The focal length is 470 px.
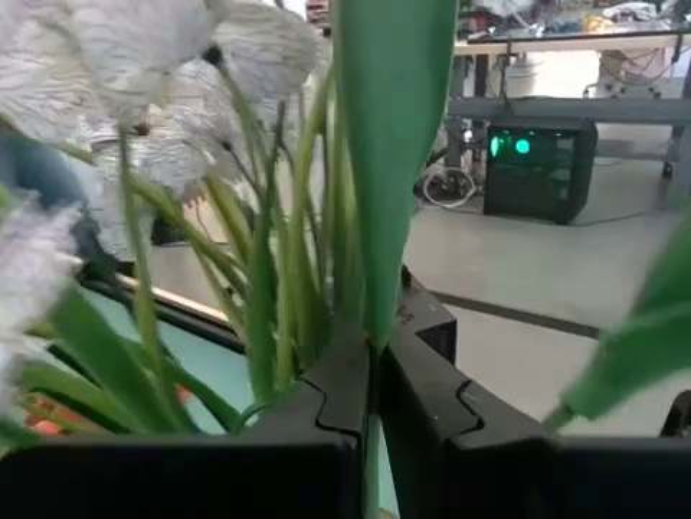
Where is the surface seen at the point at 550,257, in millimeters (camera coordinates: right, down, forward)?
(984, -9, 2272)

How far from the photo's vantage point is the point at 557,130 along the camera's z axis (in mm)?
2383

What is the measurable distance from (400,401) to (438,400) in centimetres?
1.1

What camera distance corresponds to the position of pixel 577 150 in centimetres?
238.2

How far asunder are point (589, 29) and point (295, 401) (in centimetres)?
305.5

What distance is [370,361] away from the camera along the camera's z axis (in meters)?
0.084

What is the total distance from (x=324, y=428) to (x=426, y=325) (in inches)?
33.24

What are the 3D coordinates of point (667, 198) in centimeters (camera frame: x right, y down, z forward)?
(178.2, -33.9, 263.2)

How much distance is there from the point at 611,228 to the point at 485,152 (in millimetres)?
761

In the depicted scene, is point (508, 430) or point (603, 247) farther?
point (603, 247)

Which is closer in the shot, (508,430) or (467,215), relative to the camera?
(508,430)

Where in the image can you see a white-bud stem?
(369, 160)

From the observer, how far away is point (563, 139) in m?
2.386

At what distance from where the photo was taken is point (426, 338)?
889 millimetres

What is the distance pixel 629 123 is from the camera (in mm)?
2439

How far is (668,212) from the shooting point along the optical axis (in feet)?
8.427

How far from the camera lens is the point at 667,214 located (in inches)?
101.14

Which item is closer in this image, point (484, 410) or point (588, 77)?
point (484, 410)
